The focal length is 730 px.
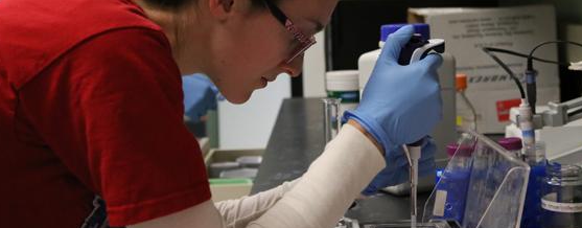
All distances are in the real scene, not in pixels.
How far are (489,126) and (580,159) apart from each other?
27.4 inches

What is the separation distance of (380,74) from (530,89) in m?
0.40

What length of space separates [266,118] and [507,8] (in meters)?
2.45

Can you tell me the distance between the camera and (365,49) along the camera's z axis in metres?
3.05

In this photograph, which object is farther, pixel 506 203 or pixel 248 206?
pixel 248 206

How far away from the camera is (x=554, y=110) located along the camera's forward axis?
1.33 meters

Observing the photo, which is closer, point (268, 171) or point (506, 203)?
point (506, 203)

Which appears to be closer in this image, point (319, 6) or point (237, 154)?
point (319, 6)

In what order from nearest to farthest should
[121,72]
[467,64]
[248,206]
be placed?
[121,72] → [248,206] → [467,64]

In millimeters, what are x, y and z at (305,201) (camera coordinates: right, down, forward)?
(19, 113, 951)

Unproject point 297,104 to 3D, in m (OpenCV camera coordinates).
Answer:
(0.03, -0.04, 3.19)

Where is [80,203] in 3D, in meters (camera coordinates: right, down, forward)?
(-0.27, 0.12, 0.96)

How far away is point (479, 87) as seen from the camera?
2.15 metres

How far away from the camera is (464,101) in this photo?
2.13 m

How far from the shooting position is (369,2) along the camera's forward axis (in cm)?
303

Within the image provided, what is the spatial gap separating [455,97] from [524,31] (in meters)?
0.78

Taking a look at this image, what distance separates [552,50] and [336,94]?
92 centimetres

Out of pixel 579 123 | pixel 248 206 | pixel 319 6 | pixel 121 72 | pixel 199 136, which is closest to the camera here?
pixel 121 72

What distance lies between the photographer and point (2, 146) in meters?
0.87

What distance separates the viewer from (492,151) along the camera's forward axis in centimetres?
104

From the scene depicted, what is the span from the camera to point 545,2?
2635 mm

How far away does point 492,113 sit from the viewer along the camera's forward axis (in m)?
2.15

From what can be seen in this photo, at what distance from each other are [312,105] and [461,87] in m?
1.24
